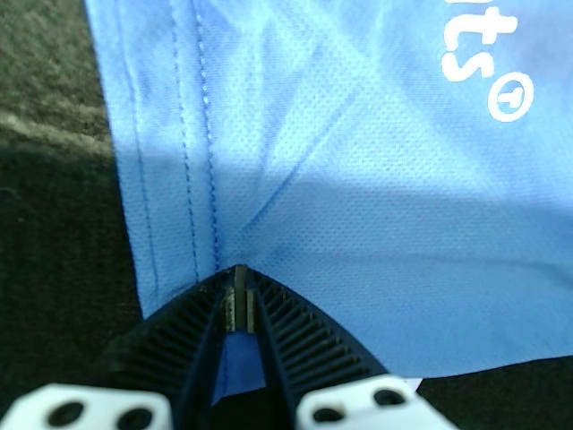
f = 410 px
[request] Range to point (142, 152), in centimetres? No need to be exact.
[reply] 11
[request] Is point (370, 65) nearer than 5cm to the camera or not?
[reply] No
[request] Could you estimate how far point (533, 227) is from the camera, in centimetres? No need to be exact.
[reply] 14
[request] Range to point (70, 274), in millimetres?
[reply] 126
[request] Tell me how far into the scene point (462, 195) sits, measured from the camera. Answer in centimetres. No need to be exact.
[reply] 14
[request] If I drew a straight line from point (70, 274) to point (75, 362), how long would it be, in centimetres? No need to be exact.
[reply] 3
